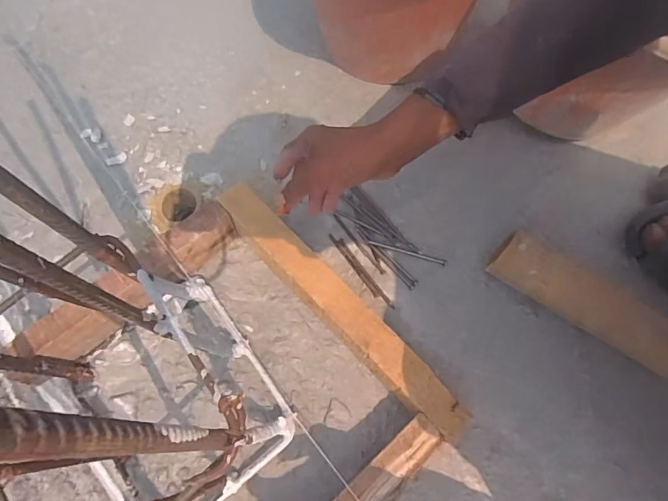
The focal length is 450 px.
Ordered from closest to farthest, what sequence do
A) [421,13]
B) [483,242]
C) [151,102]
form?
[421,13] < [483,242] < [151,102]

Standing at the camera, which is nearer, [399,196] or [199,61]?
[399,196]

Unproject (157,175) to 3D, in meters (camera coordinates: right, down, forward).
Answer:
(-0.242, -0.103, 0.613)

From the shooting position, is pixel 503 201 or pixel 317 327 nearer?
pixel 317 327

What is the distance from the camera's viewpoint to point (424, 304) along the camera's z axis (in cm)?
54.0

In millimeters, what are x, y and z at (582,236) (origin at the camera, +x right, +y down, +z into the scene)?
(310, -17, 557)

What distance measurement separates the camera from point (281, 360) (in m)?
0.510

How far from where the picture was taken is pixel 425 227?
574 mm

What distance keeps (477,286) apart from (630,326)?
162 mm

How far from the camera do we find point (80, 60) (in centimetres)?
69.1

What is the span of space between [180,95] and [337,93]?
0.235 m

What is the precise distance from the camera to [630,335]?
47.7cm

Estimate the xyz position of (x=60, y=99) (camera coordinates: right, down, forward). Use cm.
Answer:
(-40.8, -22.6, 66.4)

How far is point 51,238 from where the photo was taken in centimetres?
59.1

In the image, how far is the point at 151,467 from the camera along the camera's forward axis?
0.473 metres

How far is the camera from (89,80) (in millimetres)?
681

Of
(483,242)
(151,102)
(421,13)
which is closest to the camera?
(421,13)

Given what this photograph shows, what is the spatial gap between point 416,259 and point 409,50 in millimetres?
274

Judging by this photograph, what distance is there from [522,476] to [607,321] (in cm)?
19.1

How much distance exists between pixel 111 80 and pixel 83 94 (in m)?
0.046

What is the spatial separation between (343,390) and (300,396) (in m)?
0.049

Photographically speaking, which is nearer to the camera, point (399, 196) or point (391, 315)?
point (391, 315)

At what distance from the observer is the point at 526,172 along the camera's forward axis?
60.4cm
